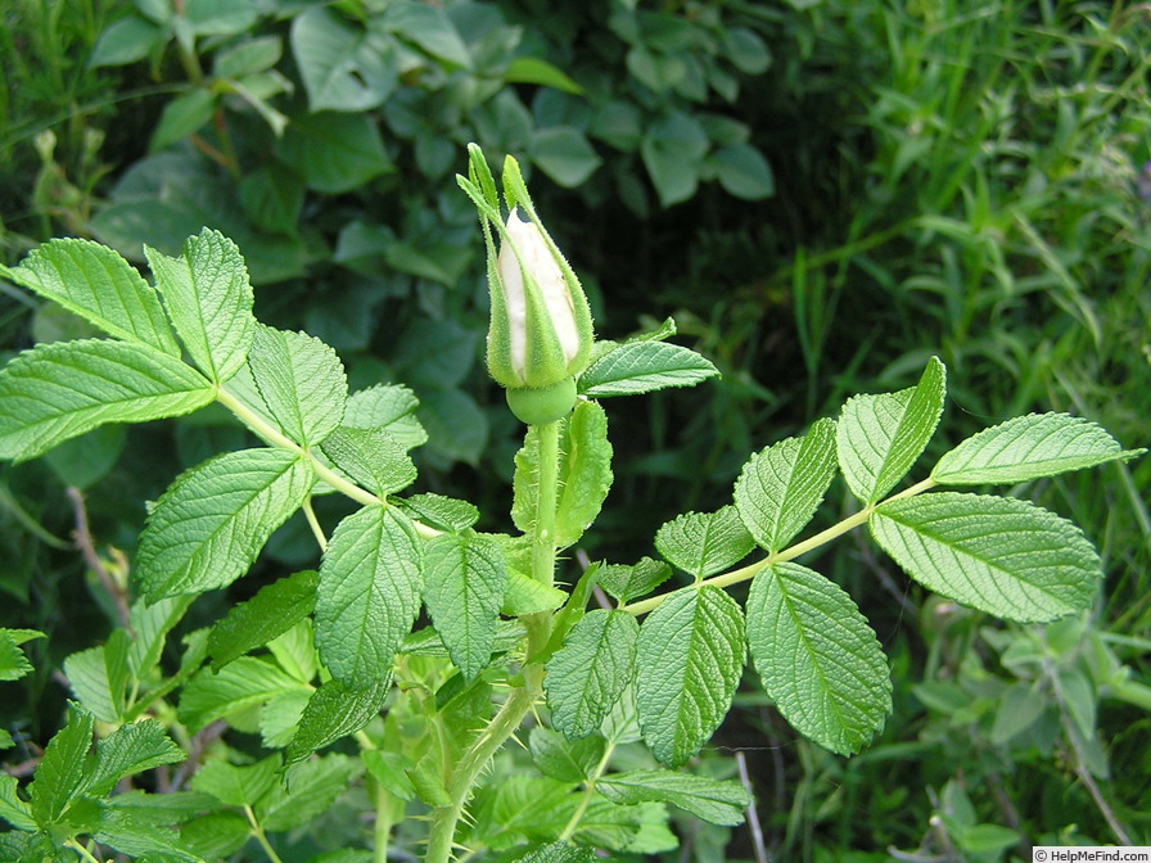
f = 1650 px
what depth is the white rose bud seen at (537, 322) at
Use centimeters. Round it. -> The camera is 23 cm from the white rose bud seen at (537, 322).
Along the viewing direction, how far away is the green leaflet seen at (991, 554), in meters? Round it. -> The depth is 0.23 m.
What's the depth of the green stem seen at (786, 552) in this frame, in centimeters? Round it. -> Close to 25 cm.
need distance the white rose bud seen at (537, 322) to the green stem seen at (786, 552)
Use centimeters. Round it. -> Roughly 5 cm.
